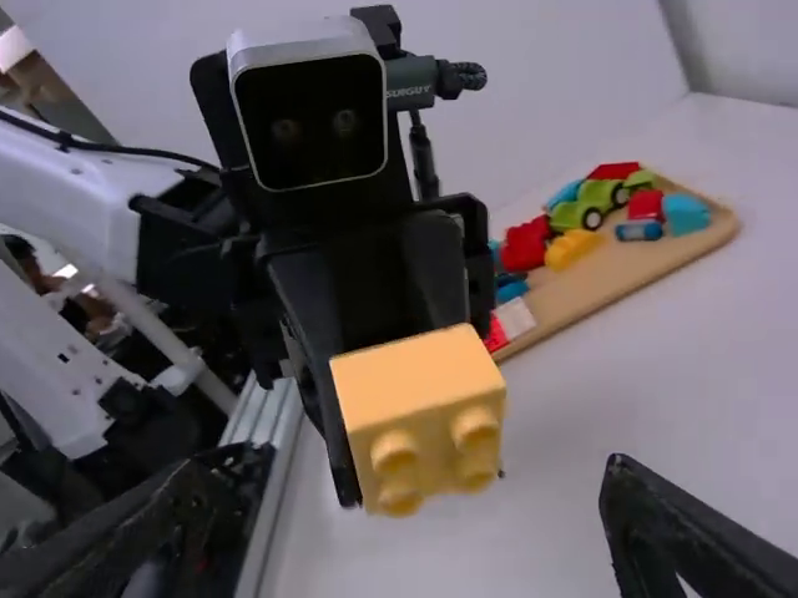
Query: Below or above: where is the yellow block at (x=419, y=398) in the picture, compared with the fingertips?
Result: above
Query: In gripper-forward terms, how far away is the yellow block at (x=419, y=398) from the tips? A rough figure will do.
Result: 6 millimetres
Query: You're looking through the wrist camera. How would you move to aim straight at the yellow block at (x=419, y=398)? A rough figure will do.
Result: right: 3 millimetres, up: 16 millimetres
